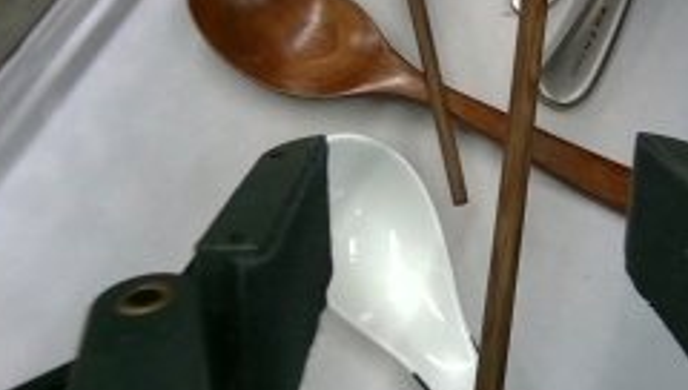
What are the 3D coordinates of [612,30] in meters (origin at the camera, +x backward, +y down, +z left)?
(-0.198, -0.056, -0.091)

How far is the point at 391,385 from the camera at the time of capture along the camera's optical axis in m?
0.18

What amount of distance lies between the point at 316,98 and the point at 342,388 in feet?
0.28

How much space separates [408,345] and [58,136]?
12.6cm

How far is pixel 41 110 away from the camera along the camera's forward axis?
0.21 m

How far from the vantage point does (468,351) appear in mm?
167

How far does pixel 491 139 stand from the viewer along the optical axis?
0.619 feet

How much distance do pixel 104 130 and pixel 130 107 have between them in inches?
0.41

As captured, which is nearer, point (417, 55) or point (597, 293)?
point (597, 293)

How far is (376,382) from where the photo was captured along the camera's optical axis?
178 millimetres

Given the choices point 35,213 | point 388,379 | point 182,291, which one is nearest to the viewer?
point 182,291

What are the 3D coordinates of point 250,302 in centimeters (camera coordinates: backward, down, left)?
(-7.1, 1.2, 1.0)

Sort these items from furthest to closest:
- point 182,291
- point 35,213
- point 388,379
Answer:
point 35,213, point 388,379, point 182,291

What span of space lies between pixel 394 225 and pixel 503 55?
0.07m

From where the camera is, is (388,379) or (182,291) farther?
(388,379)

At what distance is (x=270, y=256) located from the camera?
7.3cm

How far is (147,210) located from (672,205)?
154mm

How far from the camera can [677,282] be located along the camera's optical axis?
0.08m

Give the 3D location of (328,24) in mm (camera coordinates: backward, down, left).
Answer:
(-196, -54, 5)

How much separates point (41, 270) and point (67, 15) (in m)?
0.09

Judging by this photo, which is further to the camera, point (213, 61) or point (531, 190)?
point (213, 61)

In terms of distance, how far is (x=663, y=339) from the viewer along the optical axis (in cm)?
17.5

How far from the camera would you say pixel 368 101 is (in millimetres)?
202
